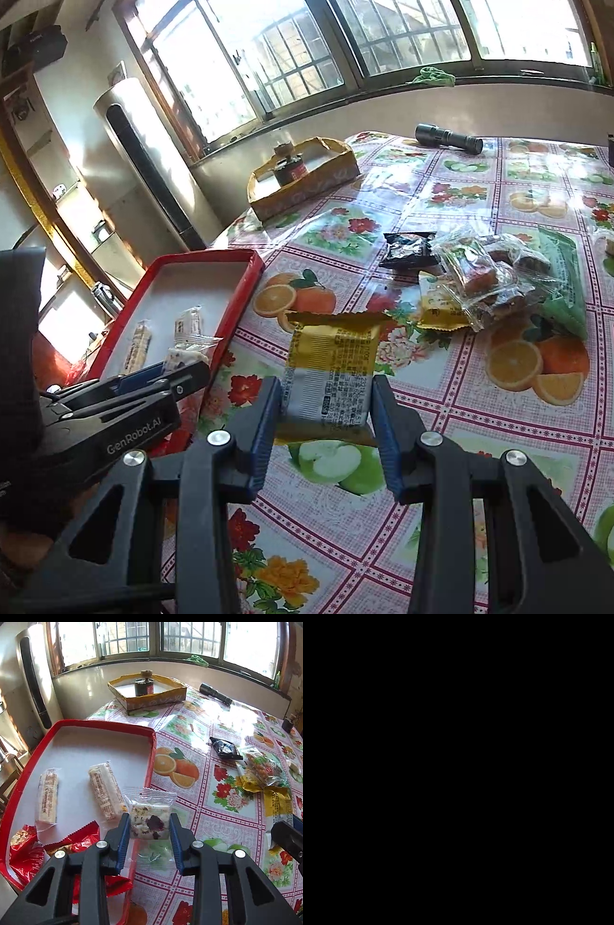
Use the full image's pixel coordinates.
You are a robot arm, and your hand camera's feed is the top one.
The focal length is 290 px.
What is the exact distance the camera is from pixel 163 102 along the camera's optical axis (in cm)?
151.2

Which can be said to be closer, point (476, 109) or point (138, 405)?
point (138, 405)

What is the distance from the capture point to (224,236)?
0.476 metres

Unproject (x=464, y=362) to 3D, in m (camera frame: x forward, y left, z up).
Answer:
(0.196, -0.120, -0.042)

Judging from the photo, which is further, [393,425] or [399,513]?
[399,513]

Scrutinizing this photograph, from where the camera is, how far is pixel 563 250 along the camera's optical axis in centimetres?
19.9

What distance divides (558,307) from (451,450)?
0.586ft

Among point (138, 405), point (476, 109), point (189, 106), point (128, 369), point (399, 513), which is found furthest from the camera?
point (189, 106)

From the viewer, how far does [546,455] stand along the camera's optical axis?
0.118 metres

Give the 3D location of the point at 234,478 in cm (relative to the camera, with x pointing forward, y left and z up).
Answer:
(6.6, 2.0, -4.5)

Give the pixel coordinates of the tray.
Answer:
(241, 303)

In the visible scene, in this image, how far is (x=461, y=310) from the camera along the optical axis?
0.696 ft

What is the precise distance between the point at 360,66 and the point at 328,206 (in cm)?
123.6

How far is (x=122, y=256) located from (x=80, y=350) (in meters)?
0.752

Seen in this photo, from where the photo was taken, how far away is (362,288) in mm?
295

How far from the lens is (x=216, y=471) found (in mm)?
65

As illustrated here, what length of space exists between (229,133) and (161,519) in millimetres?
2131

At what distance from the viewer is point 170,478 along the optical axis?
6.4cm
